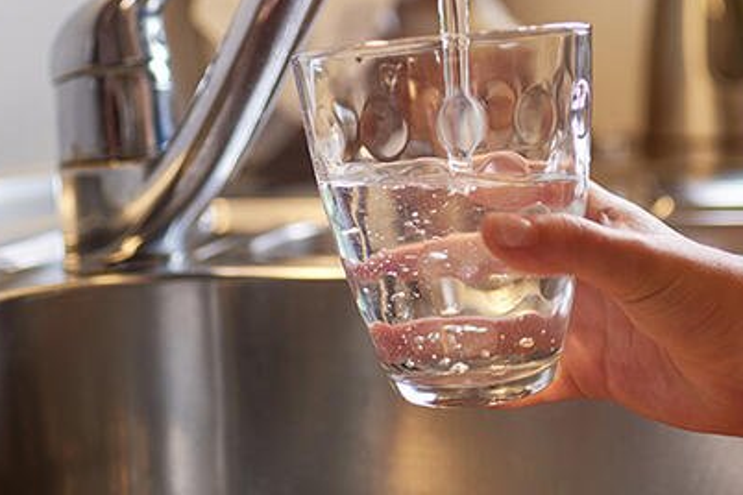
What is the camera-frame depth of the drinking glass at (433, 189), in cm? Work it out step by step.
Opposite edges: (433, 35), (433, 408)
Physical size parallel to the image plane: about 11.1 cm
Size in the image = 408 - 35 = 373 px
Focal length: about 1310 px
Depth = focal length * physical size / size in the image = 1310 * 11.1 / 373 = 39.0 cm
